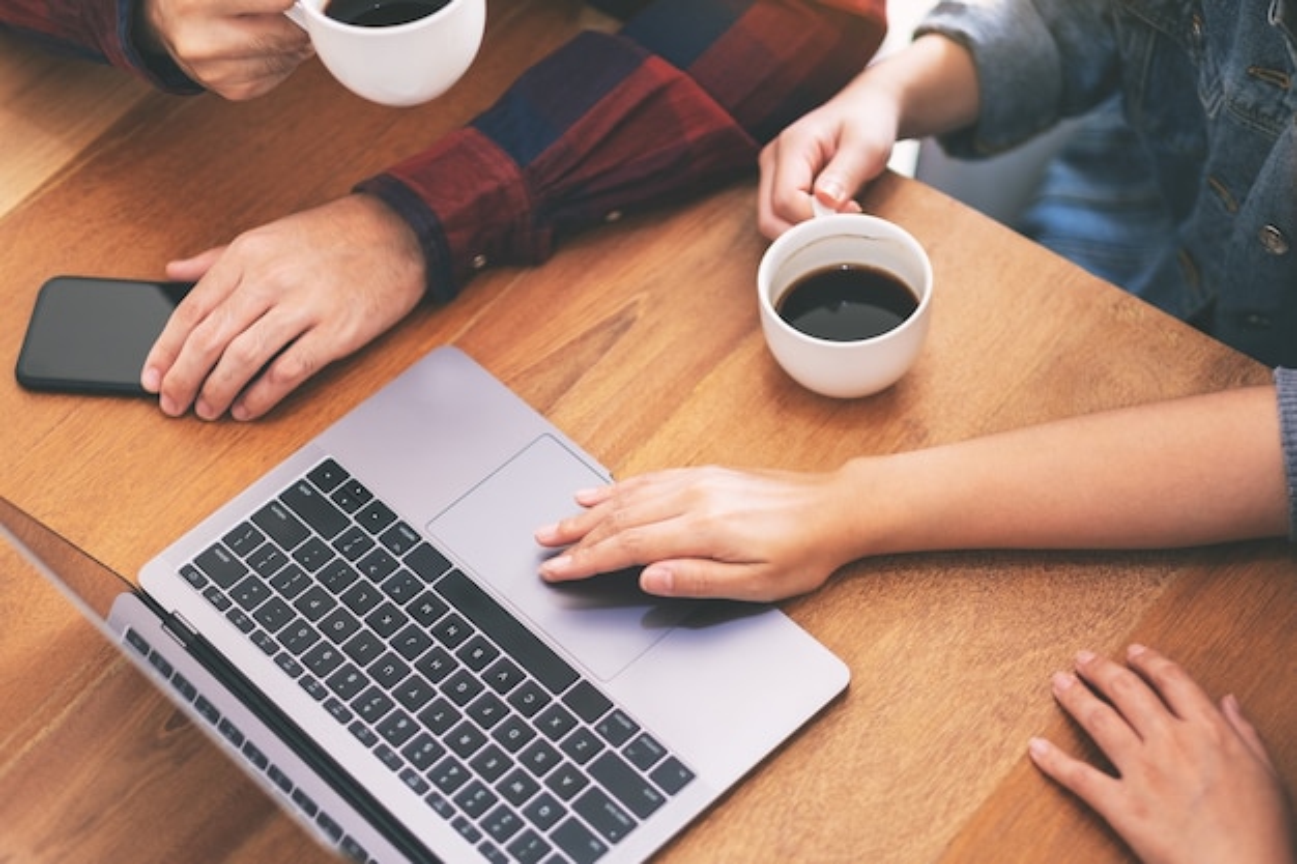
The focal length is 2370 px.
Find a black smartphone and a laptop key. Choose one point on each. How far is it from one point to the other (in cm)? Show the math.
Black smartphone: at (94, 332), depth ≈ 129.2 cm
Laptop key: at (506, 630), depth ≈ 118.3 cm
Gap across the image ≈ 27.8 cm
Depth gap = 129.2 - 118.3 = 10.9 cm
Distance = √(gap across the image² + depth gap²) = √(27.8² + 10.9²) = 29.9 cm
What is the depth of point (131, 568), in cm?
121.4
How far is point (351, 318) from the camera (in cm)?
128.2
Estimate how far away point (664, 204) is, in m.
1.347
